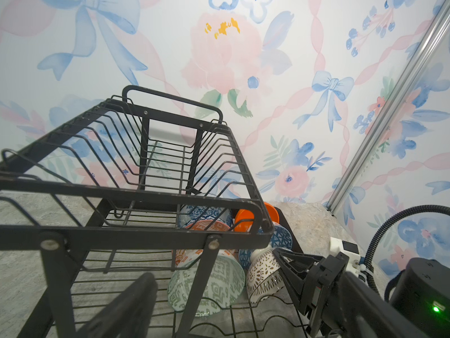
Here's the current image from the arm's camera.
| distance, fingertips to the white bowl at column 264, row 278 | 238 mm |
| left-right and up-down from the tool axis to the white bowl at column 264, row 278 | right by 30 mm, down by 190 mm |
